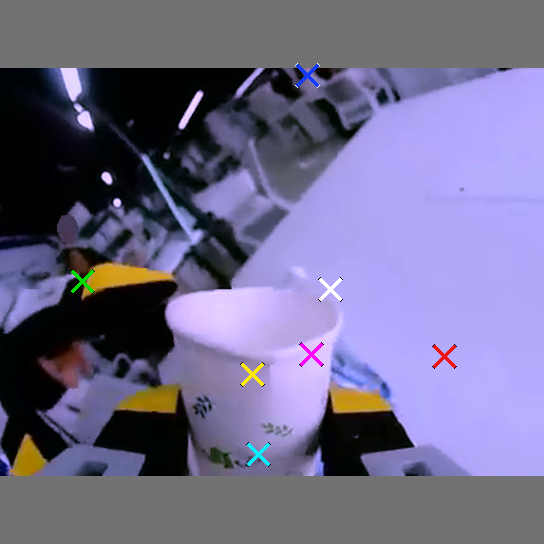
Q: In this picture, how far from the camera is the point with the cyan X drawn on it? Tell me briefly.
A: Around 7.3 centimetres.
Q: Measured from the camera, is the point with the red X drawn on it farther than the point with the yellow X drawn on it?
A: Yep
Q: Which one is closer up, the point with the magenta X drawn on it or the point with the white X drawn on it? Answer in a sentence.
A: I'd say the point with the magenta X drawn on it.
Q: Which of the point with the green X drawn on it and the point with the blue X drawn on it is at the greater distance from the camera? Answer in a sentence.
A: The more distant is the point with the blue X drawn on it.
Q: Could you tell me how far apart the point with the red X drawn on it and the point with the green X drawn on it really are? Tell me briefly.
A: Looks like 30.7 centimetres.
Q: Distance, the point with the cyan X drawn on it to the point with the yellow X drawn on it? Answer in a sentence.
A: I'd say 3.2 centimetres.
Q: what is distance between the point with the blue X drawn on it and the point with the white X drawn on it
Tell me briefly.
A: Estimated: 332.1 centimetres.
